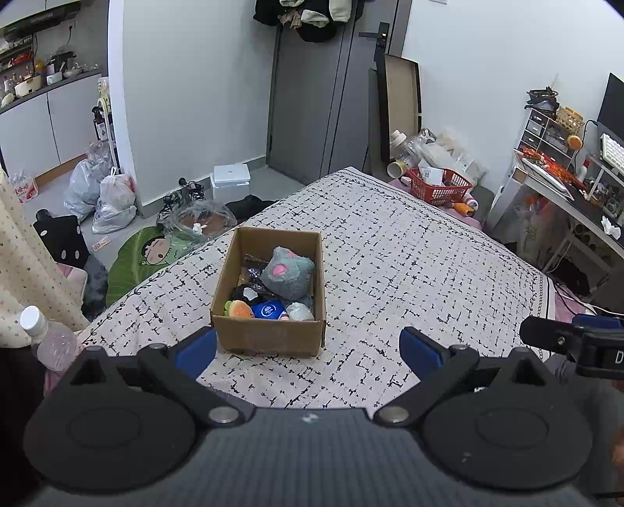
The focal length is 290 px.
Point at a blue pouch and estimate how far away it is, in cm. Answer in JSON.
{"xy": [267, 311], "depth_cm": 45.3}
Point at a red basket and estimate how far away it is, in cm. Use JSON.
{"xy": [439, 185], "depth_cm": 84.6}
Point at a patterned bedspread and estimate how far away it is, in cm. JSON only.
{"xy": [390, 273], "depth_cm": 58.3}
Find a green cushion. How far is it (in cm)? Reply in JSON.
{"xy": [137, 257], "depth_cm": 113.0}
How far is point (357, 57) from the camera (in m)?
1.143
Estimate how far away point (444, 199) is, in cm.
84.3
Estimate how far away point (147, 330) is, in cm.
41.8
